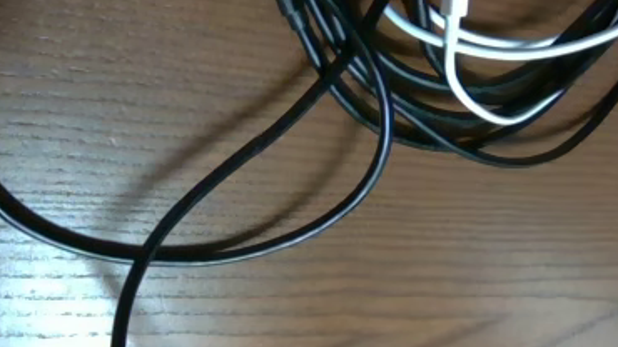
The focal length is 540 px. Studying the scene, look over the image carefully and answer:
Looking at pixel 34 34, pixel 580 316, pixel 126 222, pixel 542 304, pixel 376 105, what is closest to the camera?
pixel 34 34

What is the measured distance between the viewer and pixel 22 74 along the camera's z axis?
0.491ft

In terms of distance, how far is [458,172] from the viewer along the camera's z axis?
0.236 metres

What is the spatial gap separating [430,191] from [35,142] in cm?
15.3

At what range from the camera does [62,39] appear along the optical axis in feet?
0.496

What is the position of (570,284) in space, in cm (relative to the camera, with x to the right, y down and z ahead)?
(14.3, 6.2, 30.4)

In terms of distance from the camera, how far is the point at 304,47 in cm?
18.2

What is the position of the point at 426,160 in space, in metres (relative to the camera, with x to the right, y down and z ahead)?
(0.047, -0.004, 0.227)

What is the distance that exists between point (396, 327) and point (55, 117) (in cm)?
17.8

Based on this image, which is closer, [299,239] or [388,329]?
[299,239]

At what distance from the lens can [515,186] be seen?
25.5cm

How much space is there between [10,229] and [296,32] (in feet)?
0.362

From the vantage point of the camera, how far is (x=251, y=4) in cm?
17.2

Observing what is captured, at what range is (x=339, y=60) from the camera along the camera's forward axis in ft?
0.604

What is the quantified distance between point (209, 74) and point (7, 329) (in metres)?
0.110

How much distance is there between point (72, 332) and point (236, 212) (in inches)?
2.88

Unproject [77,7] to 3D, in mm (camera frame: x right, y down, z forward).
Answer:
(-64, -46, 150)

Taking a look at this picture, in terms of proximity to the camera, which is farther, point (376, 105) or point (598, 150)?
point (598, 150)

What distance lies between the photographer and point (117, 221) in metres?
0.177

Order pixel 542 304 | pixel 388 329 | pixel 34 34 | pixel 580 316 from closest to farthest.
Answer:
pixel 34 34, pixel 388 329, pixel 542 304, pixel 580 316

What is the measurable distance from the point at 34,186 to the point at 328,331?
13.8 cm

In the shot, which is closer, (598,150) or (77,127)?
(77,127)

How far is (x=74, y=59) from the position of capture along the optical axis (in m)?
0.154
